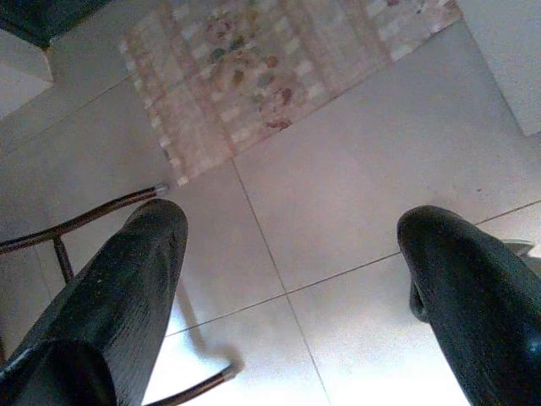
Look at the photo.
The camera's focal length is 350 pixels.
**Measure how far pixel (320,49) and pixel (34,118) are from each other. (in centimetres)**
72.9

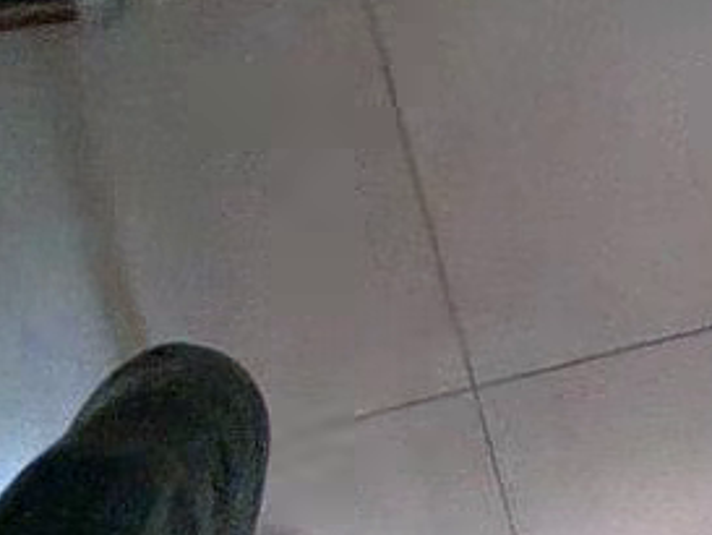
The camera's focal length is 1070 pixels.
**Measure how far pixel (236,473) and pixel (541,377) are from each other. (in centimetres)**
56.9

